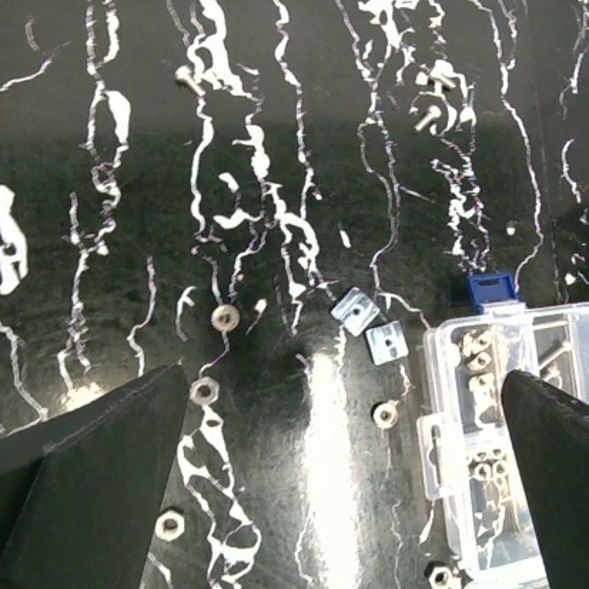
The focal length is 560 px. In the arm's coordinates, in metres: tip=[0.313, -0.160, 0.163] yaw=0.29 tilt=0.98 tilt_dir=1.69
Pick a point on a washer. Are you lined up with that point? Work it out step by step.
Washer: at (224, 318)
Going straight down, the gripper lands at: (276, 374)
Offset right in the image ≈ -0.028 m
Offset up in the image ≈ 0.029 m
Image right, in the arm's axes = (cos(yaw), sin(yaw)) = (cos(0.29), sin(0.29)) = (0.958, 0.286)
Image up, in the arm's axes = (-sin(yaw), cos(yaw)) = (-0.286, 0.958)
Move = offset right * image right + offset up * image up = -0.028 * (0.958, 0.286) + 0.029 * (-0.286, 0.958) = (-0.035, 0.020) m
New position = tip + move = (0.313, -0.160) + (-0.035, 0.020) = (0.278, -0.140) m
Length of the move = sqrt((-0.035)^2 + 0.020^2) = 0.040 m
Lined up (within 0.02 m)? 0.040 >= 0.02, so no
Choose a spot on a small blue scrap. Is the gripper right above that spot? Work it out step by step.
Small blue scrap: at (494, 287)
Going straight down, the gripper lands at: (276, 374)
Offset right in the image ≈ 0.116 m
Offset up in the image ≈ 0.050 m
Image right, in the arm's axes = (cos(yaw), sin(yaw)) = (cos(0.29), sin(0.29)) = (0.958, 0.286)
Image up, in the arm's axes = (-sin(yaw), cos(yaw)) = (-0.286, 0.958)
Move = offset right * image right + offset up * image up = 0.116 * (0.958, 0.286) + 0.050 * (-0.286, 0.958) = (0.097, 0.081) m
New position = tip + move = (0.313, -0.160) + (0.097, 0.081) = (0.410, -0.079) m
Length of the move = sqrt(0.097^2 + 0.081^2) = 0.126 m
Lined up (within 0.02 m)? 0.126 >= 0.02, so no
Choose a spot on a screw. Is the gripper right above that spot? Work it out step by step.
Screw: at (432, 114)
Going straight down, the gripper lands at: (276, 374)
Offset right in the image ≈ 0.084 m
Offset up in the image ≈ 0.150 m
Image right, in the arm's axes = (cos(yaw), sin(yaw)) = (cos(0.29), sin(0.29)) = (0.958, 0.286)
Image up, in the arm's axes = (-sin(yaw), cos(yaw)) = (-0.286, 0.958)
Move = offset right * image right + offset up * image up = 0.084 * (0.958, 0.286) + 0.150 * (-0.286, 0.958) = (0.038, 0.168) m
New position = tip + move = (0.313, -0.160) + (0.038, 0.168) = (0.351, 0.008) m
Length of the move = sqrt(0.038^2 + 0.168^2) = 0.172 m
Lined up (within 0.02 m)? 0.172 >= 0.02, so no
